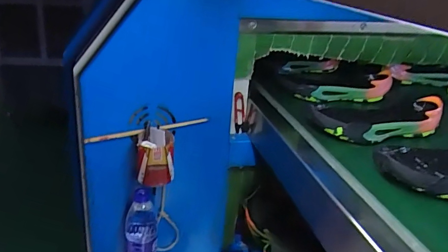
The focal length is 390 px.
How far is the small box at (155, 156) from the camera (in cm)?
72.3
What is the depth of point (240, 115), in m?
0.81
